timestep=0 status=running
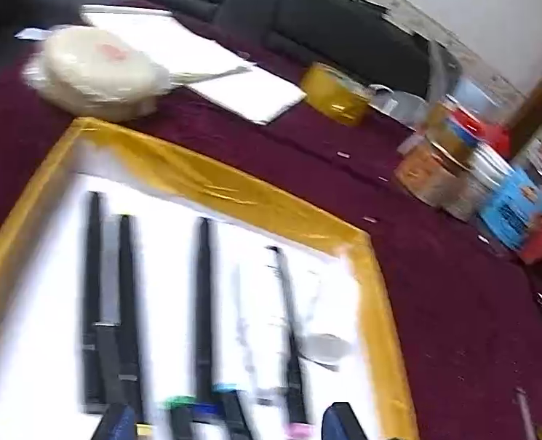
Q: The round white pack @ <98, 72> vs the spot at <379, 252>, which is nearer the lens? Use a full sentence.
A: Between the round white pack @ <98, 72> and the spot at <379, 252>, the lens is nearest to the round white pack @ <98, 72>.
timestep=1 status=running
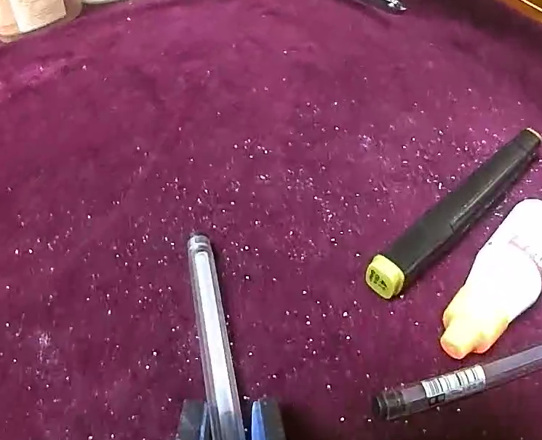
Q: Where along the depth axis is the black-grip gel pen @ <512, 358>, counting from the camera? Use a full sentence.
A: The z-distance from the camera to the black-grip gel pen @ <512, 358> is 0.130 m.
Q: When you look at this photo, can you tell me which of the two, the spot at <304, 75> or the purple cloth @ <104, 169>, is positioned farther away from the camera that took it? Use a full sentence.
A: Of the spot at <304, 75> and the purple cloth @ <104, 169>, the one with the larger depth is the spot at <304, 75>.
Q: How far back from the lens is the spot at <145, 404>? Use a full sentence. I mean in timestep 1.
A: In camera coordinates, the spot at <145, 404> has a depth of 0.123 m.
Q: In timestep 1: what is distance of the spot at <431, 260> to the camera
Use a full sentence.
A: The spot at <431, 260> appears at a camera distance of 0.154 m.
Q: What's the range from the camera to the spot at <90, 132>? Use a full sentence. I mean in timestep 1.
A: Along the camera's viewing axis, the spot at <90, 132> is 0.216 m out.
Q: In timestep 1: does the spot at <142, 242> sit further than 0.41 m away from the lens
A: no
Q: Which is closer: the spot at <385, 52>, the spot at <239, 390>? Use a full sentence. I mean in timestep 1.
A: Looking at the spot at <385, 52> and the spot at <239, 390>, the camera sits closer to the spot at <239, 390>.
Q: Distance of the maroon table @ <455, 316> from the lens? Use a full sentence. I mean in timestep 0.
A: Along the camera's viewing axis, the maroon table @ <455, 316> is 0.429 m out.
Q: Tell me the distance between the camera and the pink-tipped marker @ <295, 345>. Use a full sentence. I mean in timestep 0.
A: Relative to the camera, the pink-tipped marker @ <295, 345> sits at a depth of 0.261 m.
